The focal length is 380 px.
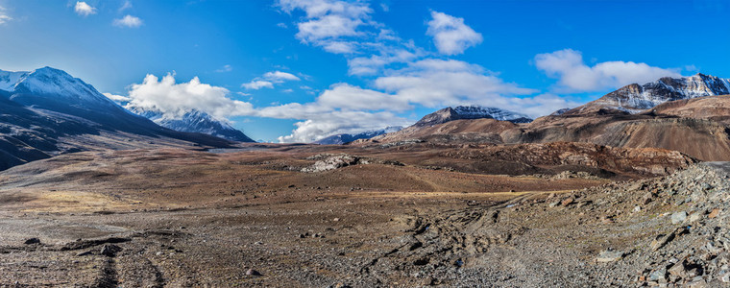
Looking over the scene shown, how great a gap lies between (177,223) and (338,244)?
1417cm

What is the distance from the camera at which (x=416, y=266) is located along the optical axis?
51.0 feet

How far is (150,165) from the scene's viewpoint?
2872 inches

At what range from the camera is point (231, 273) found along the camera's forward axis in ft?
46.9

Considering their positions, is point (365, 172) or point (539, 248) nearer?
point (539, 248)

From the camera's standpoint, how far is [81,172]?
223ft

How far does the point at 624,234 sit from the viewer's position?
1541cm

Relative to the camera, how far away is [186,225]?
26.5 metres

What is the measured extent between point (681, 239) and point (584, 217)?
23.9 ft

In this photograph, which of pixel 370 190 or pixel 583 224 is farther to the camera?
pixel 370 190

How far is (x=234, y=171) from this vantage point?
6581 cm

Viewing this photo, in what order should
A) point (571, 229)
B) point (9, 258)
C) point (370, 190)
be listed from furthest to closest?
1. point (370, 190)
2. point (571, 229)
3. point (9, 258)

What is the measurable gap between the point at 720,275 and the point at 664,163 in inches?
3428

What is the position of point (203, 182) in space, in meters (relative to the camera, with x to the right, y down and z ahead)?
(-23.86, 5.74, 55.81)

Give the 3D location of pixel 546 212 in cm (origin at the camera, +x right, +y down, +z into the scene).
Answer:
(1063, 403, 2223)

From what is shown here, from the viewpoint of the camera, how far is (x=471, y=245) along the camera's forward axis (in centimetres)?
1859

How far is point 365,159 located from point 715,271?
60947 millimetres

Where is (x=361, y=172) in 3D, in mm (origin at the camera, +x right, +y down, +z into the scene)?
(-492, 4145, 55375)

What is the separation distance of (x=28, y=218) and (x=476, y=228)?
115ft

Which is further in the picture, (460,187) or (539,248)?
(460,187)

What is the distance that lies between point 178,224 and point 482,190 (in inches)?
1315

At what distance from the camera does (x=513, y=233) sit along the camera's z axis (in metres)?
19.8

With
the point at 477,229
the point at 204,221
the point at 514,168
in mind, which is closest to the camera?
the point at 477,229
